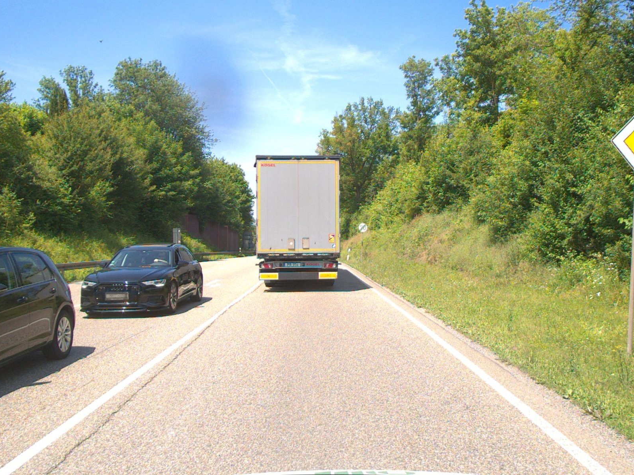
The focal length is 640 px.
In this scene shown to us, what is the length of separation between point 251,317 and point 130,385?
5.93m

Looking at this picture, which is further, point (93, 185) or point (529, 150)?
point (93, 185)

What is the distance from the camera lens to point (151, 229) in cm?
5740

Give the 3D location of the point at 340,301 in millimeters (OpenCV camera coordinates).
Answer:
(587, 1511, 15935)

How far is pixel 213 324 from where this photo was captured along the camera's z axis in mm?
11718

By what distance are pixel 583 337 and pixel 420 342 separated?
2226 mm

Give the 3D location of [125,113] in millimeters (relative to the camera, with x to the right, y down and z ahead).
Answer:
(-19909, -12240, 66732)

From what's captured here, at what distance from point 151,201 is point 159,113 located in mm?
20450

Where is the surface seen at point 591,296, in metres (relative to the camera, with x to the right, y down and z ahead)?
(5.68, 1.17, 13.13)

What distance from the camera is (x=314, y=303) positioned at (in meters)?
15.2

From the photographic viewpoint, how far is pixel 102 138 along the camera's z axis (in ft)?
154

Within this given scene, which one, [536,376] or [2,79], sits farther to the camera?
[2,79]

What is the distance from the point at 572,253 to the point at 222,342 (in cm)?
1125

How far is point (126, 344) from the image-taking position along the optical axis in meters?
9.42

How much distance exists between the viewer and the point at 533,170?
2140cm

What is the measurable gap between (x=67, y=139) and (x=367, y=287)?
26.1m

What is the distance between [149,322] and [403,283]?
37.3 ft

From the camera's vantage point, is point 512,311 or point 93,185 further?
point 93,185

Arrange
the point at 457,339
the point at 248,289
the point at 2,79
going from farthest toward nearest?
1. the point at 2,79
2. the point at 248,289
3. the point at 457,339

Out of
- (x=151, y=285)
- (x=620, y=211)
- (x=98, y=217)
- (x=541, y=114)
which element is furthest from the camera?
(x=98, y=217)

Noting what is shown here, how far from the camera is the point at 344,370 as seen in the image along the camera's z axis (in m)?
7.35

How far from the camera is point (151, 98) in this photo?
74428 mm

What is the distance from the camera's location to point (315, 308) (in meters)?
14.2
